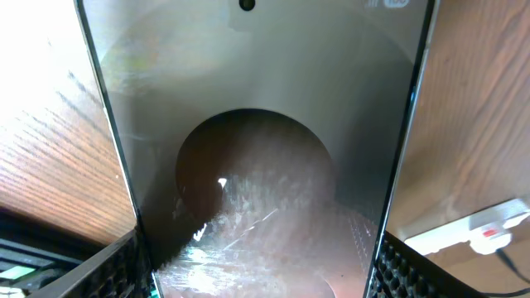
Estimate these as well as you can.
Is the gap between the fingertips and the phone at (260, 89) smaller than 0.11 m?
Yes.
